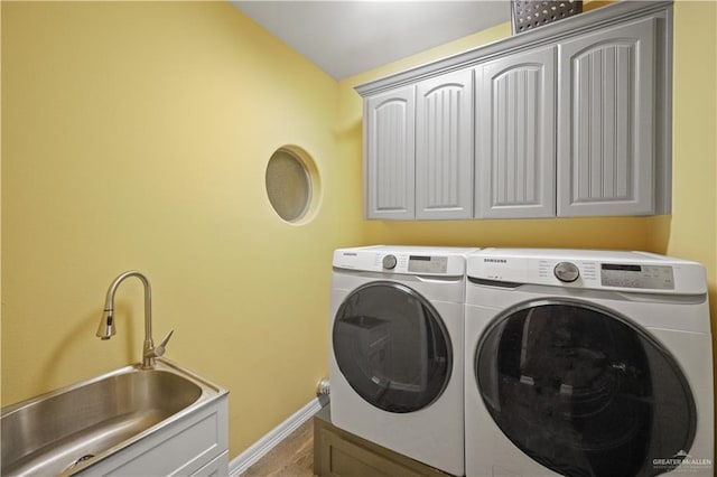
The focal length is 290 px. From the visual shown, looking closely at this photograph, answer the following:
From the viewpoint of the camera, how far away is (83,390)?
1.05 m

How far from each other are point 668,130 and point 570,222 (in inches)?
22.3

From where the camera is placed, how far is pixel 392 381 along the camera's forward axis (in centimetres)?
134

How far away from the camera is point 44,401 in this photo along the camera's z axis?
0.96 meters

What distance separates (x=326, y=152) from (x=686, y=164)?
1.95 meters

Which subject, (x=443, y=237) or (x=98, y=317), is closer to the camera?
(x=98, y=317)

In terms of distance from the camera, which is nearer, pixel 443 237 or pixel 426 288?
pixel 426 288

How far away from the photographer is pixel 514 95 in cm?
144

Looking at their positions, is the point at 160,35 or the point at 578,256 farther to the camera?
the point at 160,35

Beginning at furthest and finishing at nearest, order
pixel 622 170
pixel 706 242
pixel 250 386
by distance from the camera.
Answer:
pixel 250 386, pixel 622 170, pixel 706 242

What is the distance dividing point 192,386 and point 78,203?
0.80 metres

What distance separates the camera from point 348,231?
2369mm

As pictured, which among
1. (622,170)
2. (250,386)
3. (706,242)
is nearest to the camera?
(706,242)

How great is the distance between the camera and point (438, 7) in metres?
1.64

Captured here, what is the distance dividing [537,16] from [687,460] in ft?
6.13

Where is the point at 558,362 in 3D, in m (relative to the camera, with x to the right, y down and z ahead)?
(0.71, 0.44, 1.03)

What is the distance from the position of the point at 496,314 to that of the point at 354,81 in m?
2.08

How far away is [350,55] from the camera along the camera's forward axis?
207cm

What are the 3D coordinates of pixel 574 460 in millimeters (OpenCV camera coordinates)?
(747, 771, 1001)

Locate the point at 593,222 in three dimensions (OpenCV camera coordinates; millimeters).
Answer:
(1275, -88, 1569)

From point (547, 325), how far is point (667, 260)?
1.43ft

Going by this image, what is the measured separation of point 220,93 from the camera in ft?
5.03

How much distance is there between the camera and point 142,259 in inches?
48.9
